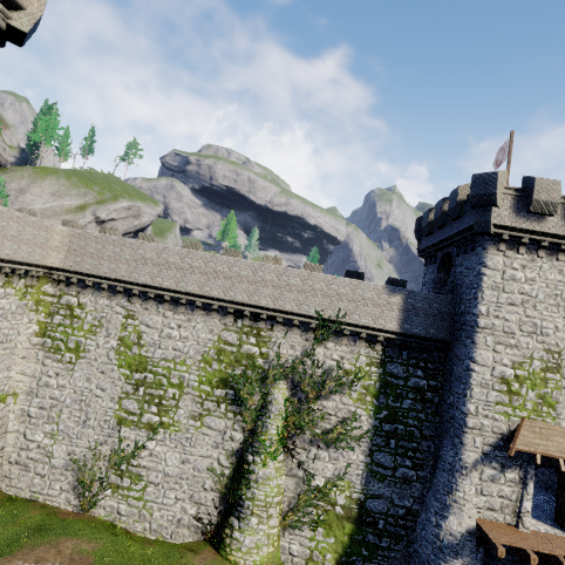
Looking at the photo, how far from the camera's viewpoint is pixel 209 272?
22.8 m

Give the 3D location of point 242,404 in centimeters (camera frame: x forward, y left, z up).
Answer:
(2275, 236, -710)

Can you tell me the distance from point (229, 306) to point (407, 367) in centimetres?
1110

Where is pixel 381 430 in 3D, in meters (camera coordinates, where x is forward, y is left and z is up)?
(22.23, -5.71, -8.41)

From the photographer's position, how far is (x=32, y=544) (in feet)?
63.1

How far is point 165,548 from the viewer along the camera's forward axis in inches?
829

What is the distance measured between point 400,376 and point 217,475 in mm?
11922

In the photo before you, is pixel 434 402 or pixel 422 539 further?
pixel 434 402

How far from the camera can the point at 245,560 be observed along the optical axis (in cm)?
2085

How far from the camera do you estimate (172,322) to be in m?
23.3

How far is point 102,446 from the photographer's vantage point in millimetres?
23038

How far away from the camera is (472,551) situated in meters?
18.5

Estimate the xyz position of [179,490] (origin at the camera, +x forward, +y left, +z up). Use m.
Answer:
(22.63, 5.86, -11.81)

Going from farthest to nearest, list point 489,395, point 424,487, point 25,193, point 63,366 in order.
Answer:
point 25,193, point 63,366, point 424,487, point 489,395

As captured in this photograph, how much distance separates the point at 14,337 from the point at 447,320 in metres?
25.3

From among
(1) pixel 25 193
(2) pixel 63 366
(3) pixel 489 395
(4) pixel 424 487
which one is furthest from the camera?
(1) pixel 25 193

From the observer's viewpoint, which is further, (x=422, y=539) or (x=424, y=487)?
(x=424, y=487)

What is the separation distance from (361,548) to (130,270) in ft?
67.6

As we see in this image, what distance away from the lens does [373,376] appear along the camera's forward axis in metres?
22.4

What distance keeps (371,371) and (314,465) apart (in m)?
6.24

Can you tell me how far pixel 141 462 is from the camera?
22858 millimetres

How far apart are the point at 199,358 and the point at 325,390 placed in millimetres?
7676

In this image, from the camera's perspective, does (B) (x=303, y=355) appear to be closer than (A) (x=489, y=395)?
No
